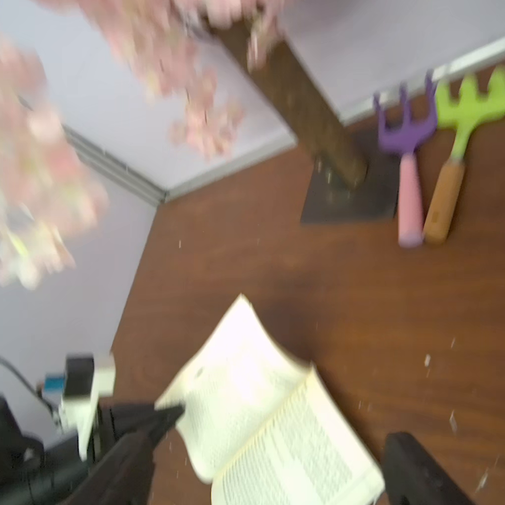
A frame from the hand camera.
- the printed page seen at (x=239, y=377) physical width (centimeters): 11.4
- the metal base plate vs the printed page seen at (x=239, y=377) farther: metal base plate
